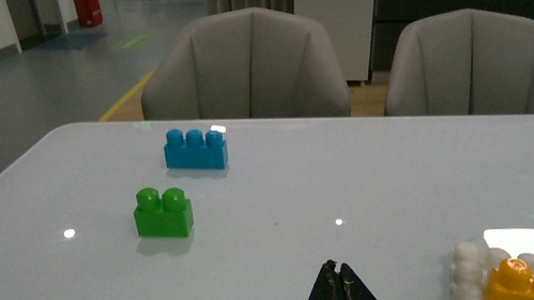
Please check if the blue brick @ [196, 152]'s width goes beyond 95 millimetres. Nope
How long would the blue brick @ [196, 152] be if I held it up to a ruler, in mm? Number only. 101
